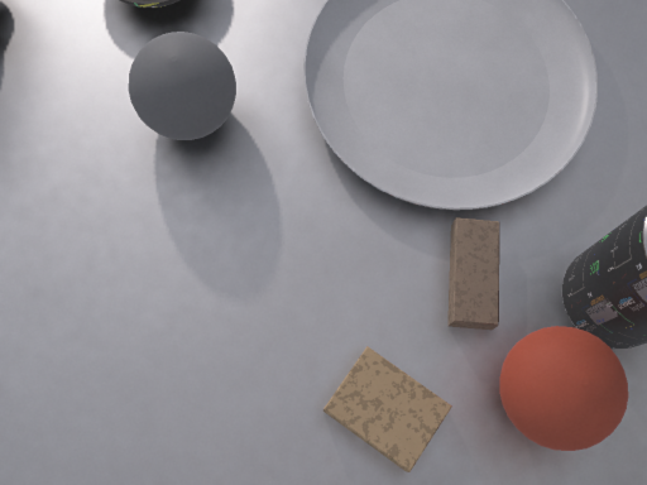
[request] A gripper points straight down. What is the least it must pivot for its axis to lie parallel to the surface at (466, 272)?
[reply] 90°.
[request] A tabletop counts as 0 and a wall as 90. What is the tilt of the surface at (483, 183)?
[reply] 16°.
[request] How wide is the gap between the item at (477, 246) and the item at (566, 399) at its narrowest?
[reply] 1.7cm.
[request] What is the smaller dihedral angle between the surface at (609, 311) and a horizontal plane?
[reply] 90°.
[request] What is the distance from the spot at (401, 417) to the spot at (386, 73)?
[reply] 23.1cm.
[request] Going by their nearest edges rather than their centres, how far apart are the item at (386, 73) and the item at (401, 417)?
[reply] 9.5cm.
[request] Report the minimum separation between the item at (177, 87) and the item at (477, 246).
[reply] 15.7cm.
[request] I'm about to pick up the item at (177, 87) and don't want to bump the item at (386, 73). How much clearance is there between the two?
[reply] 4.5cm.
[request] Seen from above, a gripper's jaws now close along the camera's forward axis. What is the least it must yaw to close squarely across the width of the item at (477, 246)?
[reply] 85°.
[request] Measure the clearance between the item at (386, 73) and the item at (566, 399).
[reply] 8.4cm.
